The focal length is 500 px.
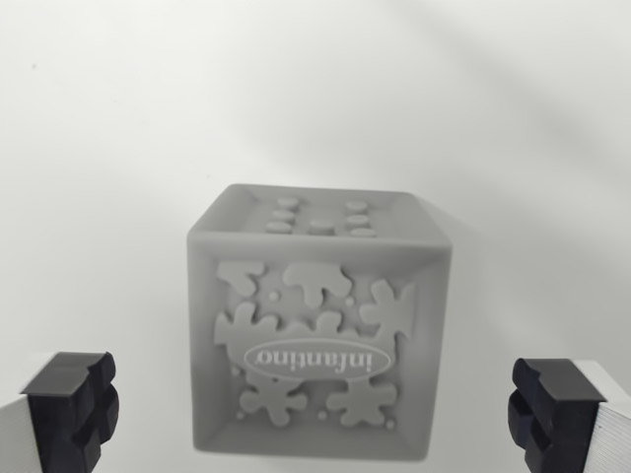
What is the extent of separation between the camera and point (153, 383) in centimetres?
16.2

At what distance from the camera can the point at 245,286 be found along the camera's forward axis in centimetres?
10.5

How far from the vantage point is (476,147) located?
0.142m

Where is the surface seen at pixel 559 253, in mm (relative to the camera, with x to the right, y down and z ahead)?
(71, 5, 151)

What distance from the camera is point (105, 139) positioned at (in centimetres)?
14.1

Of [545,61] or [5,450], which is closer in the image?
[5,450]

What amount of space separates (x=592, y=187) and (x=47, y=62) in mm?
155

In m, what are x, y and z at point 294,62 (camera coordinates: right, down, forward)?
(-0.008, -0.047, 0.135)

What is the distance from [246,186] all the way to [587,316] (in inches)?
4.42

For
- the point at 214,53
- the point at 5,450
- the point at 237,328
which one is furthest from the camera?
the point at 214,53

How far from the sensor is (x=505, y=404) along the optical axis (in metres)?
0.165

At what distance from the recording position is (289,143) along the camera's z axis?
14.1 cm

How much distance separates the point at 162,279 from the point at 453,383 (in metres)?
0.098

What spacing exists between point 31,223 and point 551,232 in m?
0.153

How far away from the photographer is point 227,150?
0.142 m

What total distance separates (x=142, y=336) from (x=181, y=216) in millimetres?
42

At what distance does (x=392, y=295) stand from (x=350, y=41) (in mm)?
71

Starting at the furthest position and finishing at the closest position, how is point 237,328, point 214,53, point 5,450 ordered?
point 214,53 > point 237,328 > point 5,450

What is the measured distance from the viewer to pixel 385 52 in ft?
0.442

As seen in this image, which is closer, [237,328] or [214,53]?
[237,328]

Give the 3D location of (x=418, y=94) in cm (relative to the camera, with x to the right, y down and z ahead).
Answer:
(2.6, -4.0, 13.8)

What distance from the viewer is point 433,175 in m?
0.144
